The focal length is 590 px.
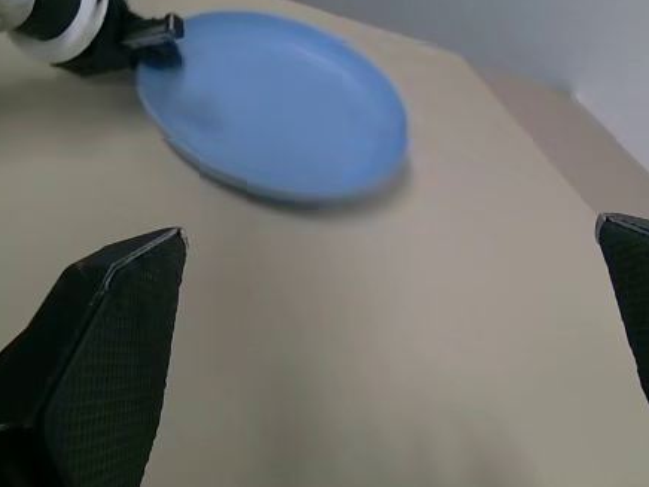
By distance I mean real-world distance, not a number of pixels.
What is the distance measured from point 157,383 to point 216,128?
1.053ft

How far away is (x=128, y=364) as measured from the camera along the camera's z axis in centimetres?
7.7

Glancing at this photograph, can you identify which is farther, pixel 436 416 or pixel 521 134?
pixel 521 134

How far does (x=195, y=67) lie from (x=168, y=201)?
0.131 metres

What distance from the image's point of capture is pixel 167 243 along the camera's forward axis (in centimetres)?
9.4

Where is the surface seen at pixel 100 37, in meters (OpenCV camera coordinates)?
(-0.133, -0.122, 0.342)

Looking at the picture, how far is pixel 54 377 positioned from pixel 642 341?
0.263 ft

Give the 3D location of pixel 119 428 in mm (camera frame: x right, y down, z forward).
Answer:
(-25, 23, 74)

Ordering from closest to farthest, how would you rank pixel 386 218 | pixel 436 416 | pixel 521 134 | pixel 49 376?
pixel 49 376, pixel 436 416, pixel 386 218, pixel 521 134

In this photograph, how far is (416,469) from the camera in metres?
0.270

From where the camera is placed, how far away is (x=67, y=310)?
0.068m

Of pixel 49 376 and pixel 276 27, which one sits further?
pixel 276 27

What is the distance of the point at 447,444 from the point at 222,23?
348 mm

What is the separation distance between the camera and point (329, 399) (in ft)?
0.923

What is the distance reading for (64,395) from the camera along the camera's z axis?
6.2 centimetres

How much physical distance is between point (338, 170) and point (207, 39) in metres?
0.152

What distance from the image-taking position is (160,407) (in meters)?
0.090

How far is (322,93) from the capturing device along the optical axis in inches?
18.87

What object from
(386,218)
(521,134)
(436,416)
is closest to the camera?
(436,416)

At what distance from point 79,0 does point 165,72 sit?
3.63 inches

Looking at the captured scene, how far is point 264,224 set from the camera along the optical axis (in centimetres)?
36.2

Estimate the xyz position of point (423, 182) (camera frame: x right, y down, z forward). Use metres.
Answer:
(0.081, -0.050, 0.475)
